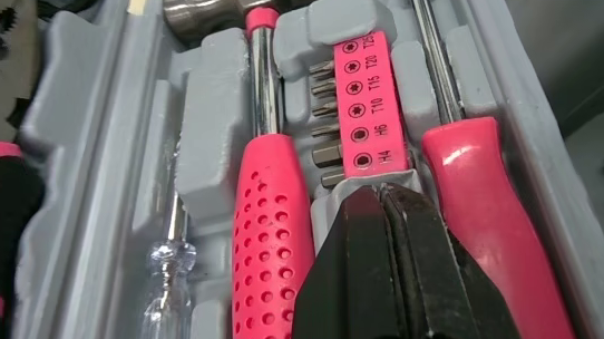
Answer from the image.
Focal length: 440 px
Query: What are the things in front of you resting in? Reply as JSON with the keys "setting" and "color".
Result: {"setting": "molded plastic tool case", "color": "gray"}
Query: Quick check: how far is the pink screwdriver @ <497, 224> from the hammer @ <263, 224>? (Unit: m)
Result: about 0.053 metres
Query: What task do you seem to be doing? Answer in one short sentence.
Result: I seem to be reaching into a tool case to pick up or put back a tool or the bit holder.
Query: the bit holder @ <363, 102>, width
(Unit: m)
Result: about 0.016 metres
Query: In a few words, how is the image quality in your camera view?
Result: Well lit, slightly soft
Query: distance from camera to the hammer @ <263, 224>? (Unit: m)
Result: about 0.105 metres
